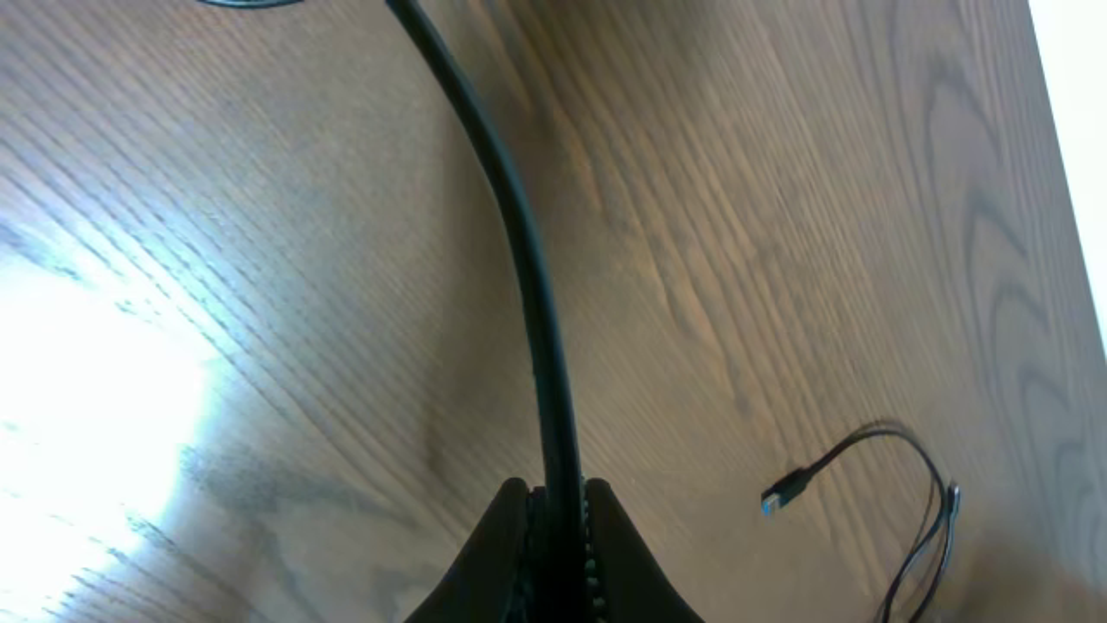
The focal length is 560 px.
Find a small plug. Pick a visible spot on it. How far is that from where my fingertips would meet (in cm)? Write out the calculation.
Where the fingertips would meet: at (551, 511), depth ~ 9.5 cm
Small plug: at (789, 485), depth ~ 41.2 cm
Ahead = object depth - fingertip depth = 41.2 - 9.5 = 31.7 cm
Right of the fingertips ~ 17.2 cm
Down from the fingertips ~ 9.3 cm
Distance = sqrt(ahead**2 + right**2 + down**2) = sqrt(31.7**2 + 17.2**2 + 9.3**2) = 37.2 cm
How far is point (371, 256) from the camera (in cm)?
25.8
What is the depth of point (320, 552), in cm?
28.2
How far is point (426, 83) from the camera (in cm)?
25.0
